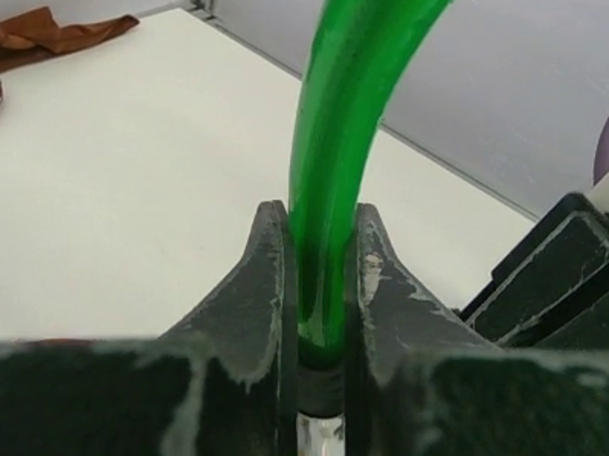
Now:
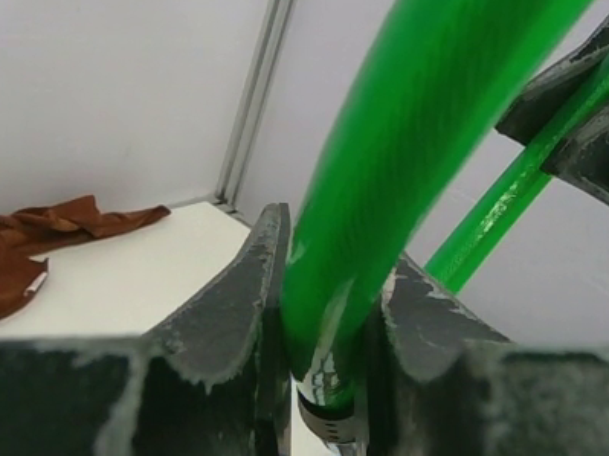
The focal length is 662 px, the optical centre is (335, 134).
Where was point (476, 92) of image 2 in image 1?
moved
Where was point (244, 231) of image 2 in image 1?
[223, 39]
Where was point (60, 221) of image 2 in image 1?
[11, 39]
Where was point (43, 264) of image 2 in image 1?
out of view
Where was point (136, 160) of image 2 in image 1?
out of view
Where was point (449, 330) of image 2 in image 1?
on the gripper
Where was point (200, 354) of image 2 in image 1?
on the gripper
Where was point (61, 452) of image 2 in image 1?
on the gripper
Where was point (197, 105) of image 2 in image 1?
out of view
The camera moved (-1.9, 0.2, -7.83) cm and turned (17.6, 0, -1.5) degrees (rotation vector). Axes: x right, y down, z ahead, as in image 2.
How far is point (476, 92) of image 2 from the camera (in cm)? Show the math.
Same point in image 1: it moved, so can't triangulate
Depth ≈ 6.9 cm
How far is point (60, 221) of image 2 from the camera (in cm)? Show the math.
Same point in image 1: (11, 39)
Lens distortion: small
Without the rotation = (11, 39) rotated by (-17.6, 0, 1.5) degrees = (10, 235)
Disparity in x = 10 - 60 = -50 px
Pixels from centre = 10 - 335 = -325 px
Depth = (focal length · move right - pixels from centre · move ahead) / disparity = (662 · (-1.9) - (-325) · (-7.83)) / (-50) = (-1257.8 - 2544.75) / (-50) = -3802.55 / (-50) = 76.1 cm
